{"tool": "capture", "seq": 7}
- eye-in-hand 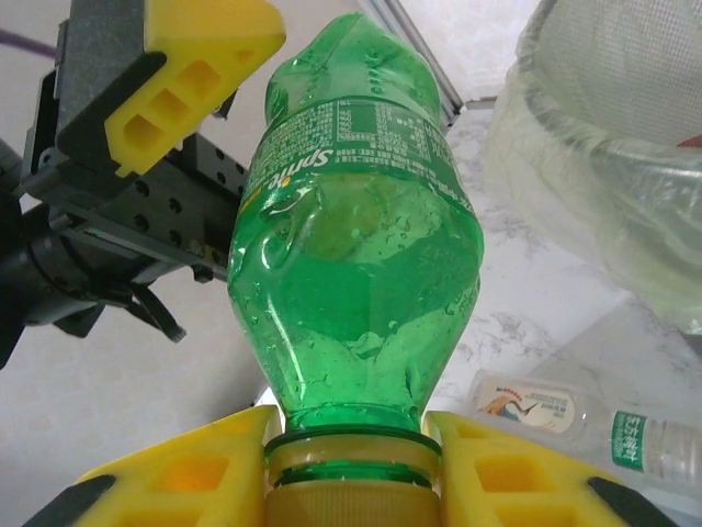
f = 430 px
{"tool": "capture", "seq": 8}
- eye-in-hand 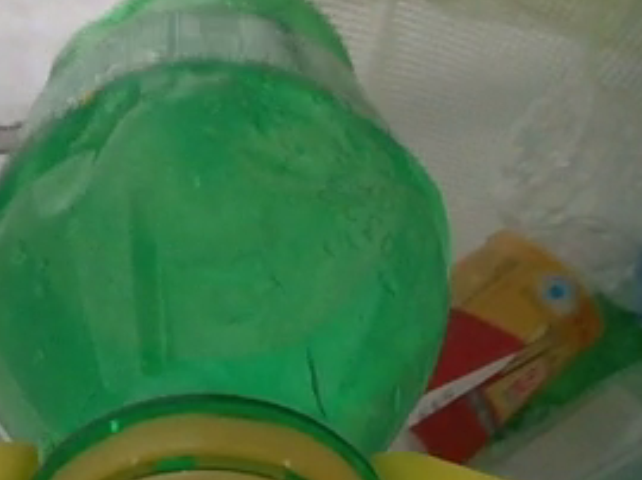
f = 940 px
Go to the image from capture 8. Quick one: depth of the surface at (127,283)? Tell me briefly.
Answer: 9.1 cm or so.
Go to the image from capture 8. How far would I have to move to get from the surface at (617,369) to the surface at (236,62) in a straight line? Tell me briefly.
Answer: About 32.8 cm.
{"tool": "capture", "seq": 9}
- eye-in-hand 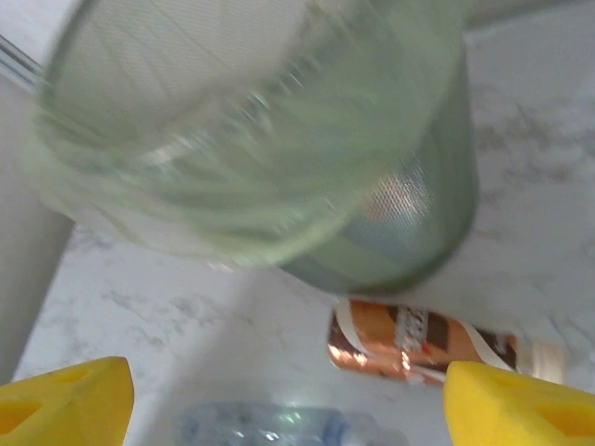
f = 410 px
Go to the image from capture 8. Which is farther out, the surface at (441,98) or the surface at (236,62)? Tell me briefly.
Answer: The more distant is the surface at (441,98).
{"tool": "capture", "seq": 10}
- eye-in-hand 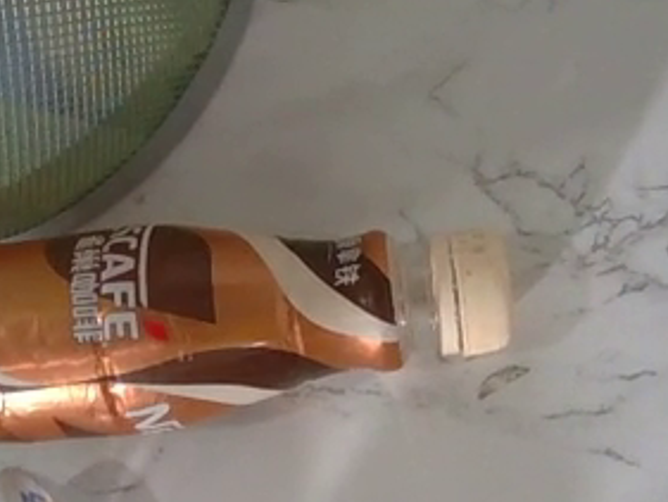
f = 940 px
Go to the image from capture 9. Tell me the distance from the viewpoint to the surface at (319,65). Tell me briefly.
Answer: Somewhere near 13.9 cm.
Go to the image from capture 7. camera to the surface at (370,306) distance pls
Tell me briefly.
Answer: The surface at (370,306) sits about 8.3 cm away.
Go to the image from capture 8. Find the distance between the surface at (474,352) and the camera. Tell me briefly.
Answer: Approximately 37.4 cm.
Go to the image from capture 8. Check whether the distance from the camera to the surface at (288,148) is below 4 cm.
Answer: no
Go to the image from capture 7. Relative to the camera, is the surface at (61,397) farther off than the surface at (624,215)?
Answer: yes
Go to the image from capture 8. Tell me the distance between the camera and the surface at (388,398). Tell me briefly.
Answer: That's 10.1 cm.
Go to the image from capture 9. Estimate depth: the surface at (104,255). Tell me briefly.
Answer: Somewhere near 61.8 cm.
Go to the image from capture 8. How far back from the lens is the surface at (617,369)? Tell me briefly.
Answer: The camera is 39.7 cm from the surface at (617,369).
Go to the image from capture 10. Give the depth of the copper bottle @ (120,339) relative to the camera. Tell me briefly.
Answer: 23.5 cm or so.
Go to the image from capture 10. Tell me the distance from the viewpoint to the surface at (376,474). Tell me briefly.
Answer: 26.6 cm.
